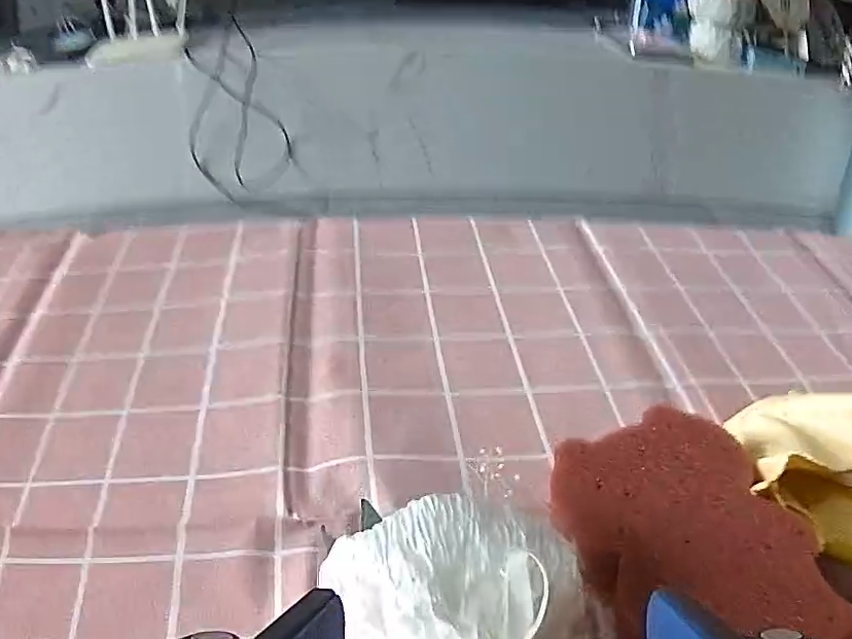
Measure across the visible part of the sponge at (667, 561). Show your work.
Actual size ≈ 6.4 cm
Edge pixels: (598, 595), (781, 507)
Size in the image = sqrt((781 - 598)^2 + (595 - 507)^2) = 203 px
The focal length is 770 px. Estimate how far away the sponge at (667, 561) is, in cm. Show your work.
Distance from the camera = focal length * actual size / size in the image = 770 * 6.4 / 203 = 24.3 cm
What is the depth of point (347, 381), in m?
0.356
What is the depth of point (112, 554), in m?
0.266
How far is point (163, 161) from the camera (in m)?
1.372
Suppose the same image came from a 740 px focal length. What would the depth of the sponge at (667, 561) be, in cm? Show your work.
Distance from the camera = focal length * actual size / size in the image = 740 * 6.4 / 203 = 23.3 cm
